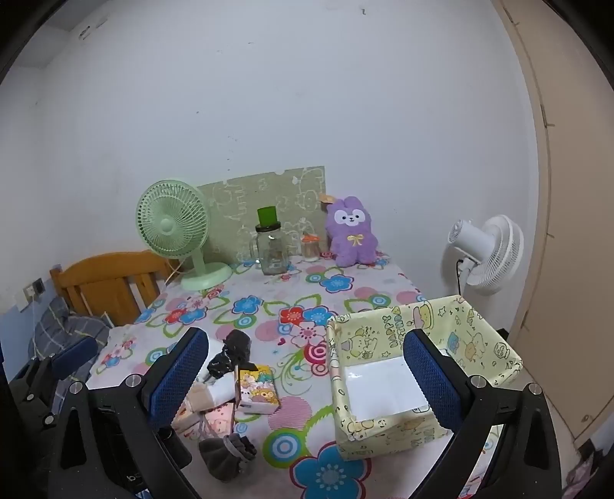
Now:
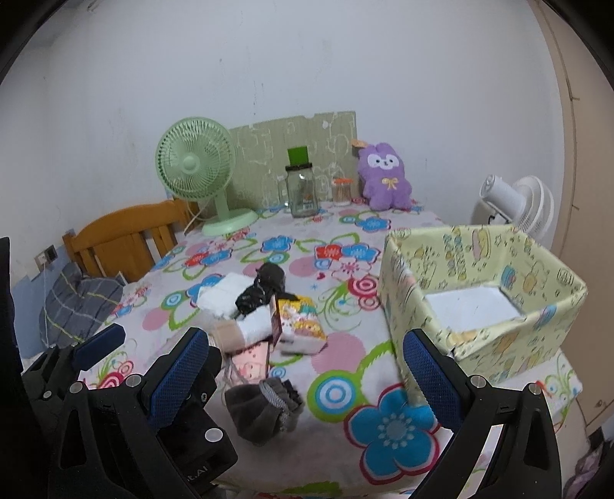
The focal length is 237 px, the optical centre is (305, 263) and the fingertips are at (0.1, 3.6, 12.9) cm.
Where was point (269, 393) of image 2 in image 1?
[230, 446]
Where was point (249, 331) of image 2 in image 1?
[217, 395]
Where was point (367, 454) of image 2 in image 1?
[306, 493]
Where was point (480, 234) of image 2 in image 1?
[421, 310]
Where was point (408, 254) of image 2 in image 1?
[348, 334]
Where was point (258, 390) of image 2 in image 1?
[222, 443]
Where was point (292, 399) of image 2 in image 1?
[248, 450]
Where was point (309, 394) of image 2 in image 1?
[264, 445]
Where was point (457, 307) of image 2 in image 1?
[399, 372]
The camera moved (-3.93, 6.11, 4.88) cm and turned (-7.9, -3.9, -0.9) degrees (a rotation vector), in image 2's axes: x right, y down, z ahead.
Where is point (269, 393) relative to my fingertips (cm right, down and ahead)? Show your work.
Match in image 1: (230, 446)
Lens distortion: too large to triangulate
Depth by eye ≈ 16.2 cm
Right of the camera ≈ -2.7 cm
Down from the camera ≈ 10.0 cm
Offset = (right, down, depth) - fingertips = (-2.7, 10.0, 16.2) - (0.1, 3.6, 12.9) = (-2.8, 6.4, 3.3) cm
Would the fingertips close on that exact spot? no
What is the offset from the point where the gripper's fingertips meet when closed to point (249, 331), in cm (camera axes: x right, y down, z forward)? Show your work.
Match in image 1: (217, 395)
Lens distortion: too large to triangulate
Depth by eye ≈ 24.2 cm
Right of the camera ≈ -6.0 cm
Down from the camera ≈ 7.3 cm
Offset = (right, down, depth) - fingertips = (-6.0, 7.3, 24.2) - (0.1, 3.6, 12.9) = (-6.1, 3.7, 11.3) cm
Would the fingertips close on that exact spot? no
